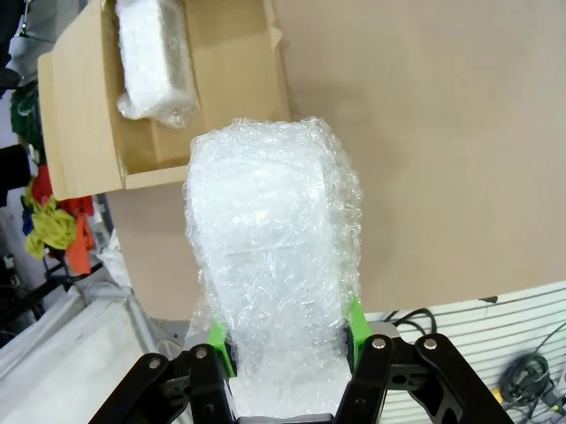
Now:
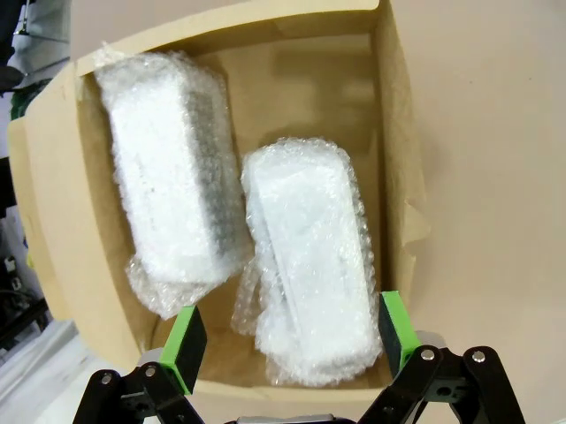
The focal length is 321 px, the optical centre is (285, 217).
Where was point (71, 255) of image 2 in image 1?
[81, 114]
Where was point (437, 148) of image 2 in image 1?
[311, 23]
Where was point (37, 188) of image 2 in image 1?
[59, 91]
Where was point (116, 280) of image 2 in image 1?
[111, 109]
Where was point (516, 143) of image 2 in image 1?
[369, 13]
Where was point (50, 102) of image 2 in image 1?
[81, 22]
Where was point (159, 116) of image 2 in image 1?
[145, 12]
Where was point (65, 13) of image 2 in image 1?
[58, 20]
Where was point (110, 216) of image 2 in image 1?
[112, 72]
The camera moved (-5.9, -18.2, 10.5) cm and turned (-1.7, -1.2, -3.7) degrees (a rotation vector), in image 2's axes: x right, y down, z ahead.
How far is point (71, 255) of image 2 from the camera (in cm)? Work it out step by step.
Same point in image 1: (81, 114)
Lens distortion: too large to triangulate
Depth: about 22.1 cm
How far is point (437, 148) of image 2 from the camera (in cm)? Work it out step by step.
Same point in image 1: (311, 23)
Lens distortion: too large to triangulate
Depth: about 21.5 cm
